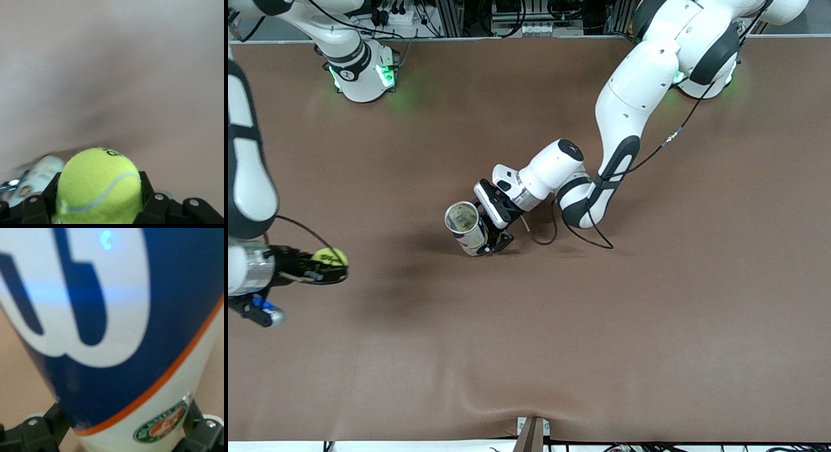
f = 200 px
Determine the lateral and vertical displacement of the end effector required to align it with the can located at 129,307 in the gripper frame. Use inches. No need to be exact.
Answer: 0 inches to the right and 3 inches up
